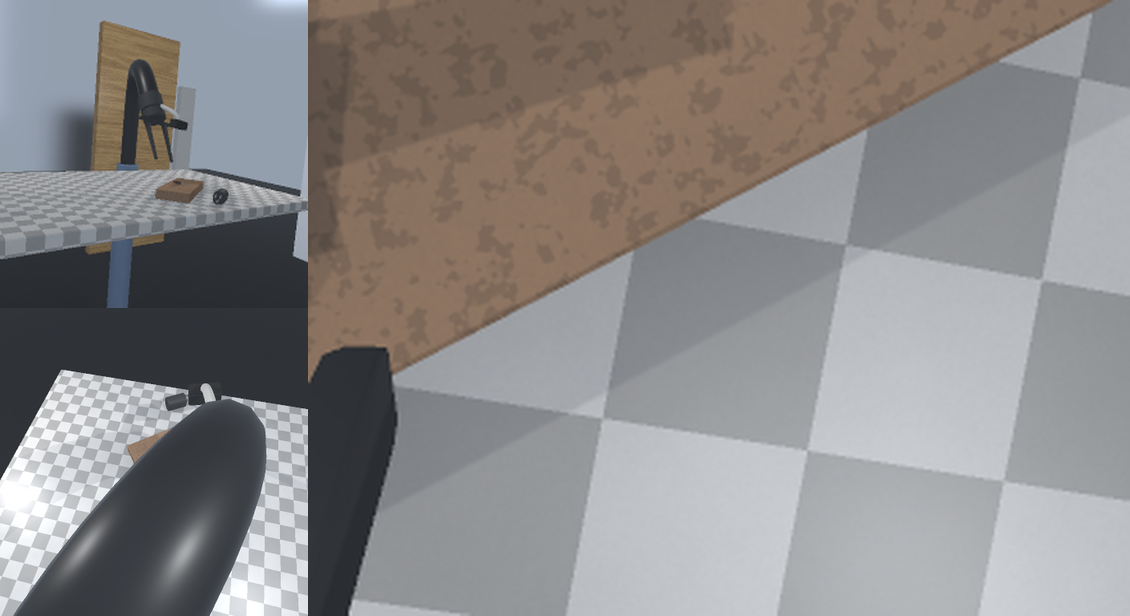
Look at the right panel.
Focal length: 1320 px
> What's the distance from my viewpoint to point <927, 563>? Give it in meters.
It's roughly 0.195 meters from the lens.
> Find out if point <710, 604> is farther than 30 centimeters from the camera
No.
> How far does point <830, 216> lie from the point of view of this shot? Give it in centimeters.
Somewhere near 18.6 centimeters.
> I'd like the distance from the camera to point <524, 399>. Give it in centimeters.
Close to 18.2 centimeters.
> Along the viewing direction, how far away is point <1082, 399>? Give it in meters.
I'd estimate 0.196 meters.
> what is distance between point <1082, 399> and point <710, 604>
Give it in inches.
Straight line: 2.4 inches.
